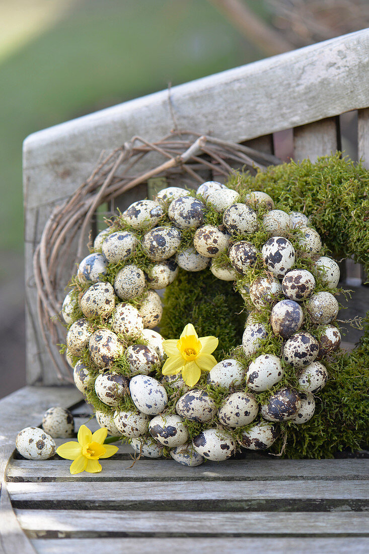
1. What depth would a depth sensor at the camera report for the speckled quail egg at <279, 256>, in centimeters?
51.6 cm
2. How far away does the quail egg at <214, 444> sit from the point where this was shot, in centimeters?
50.5 cm
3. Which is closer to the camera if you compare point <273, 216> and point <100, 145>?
point <273, 216>
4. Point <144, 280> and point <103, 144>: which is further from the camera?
point <103, 144>
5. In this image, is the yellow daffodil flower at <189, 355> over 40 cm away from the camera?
yes
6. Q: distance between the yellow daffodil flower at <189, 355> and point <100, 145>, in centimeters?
32.7 cm
